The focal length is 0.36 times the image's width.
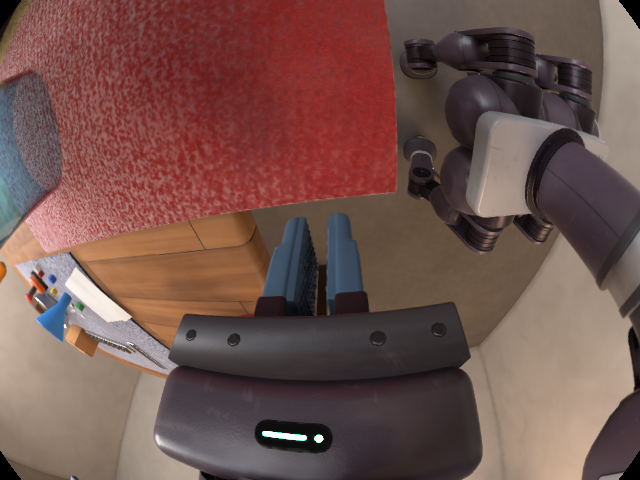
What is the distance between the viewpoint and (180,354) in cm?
6.1

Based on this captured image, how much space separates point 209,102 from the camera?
0.12 meters

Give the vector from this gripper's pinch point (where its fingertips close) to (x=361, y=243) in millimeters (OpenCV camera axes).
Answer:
(215, 17, 1062)

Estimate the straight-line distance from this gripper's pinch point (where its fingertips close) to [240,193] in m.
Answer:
0.08

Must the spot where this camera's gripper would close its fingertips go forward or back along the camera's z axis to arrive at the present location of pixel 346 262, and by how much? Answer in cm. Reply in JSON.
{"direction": "back", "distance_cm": 4.2}

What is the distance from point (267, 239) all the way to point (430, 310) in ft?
3.86

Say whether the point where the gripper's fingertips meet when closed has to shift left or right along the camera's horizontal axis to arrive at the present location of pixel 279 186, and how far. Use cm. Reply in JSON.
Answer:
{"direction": "left", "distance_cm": 3.0}

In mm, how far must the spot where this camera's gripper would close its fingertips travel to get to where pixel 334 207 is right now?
935

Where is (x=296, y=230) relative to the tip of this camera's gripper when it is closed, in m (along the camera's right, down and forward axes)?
(-0.013, -0.006, -0.021)

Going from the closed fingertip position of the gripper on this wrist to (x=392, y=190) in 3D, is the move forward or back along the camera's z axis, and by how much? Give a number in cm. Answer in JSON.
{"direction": "forward", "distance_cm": 2.7}

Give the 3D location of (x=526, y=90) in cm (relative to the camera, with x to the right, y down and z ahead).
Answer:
(33.5, -24.2, 20.8)

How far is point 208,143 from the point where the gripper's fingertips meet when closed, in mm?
104

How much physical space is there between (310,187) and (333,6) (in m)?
0.12

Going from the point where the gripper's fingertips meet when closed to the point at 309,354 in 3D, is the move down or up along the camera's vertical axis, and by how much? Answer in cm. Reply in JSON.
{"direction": "down", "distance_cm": 3.0}

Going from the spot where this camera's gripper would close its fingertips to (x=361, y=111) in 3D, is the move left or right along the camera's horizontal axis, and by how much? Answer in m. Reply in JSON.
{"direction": "right", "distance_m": 0.024}

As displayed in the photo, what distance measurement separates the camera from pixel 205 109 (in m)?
0.12

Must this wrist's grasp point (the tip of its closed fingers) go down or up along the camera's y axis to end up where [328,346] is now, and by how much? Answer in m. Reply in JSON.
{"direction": "down", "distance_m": 0.028}

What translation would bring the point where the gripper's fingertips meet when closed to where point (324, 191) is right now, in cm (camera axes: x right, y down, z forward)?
(0.2, -3.5, 3.0)

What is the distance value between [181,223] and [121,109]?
0.12 meters

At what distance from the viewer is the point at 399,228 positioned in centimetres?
111.8
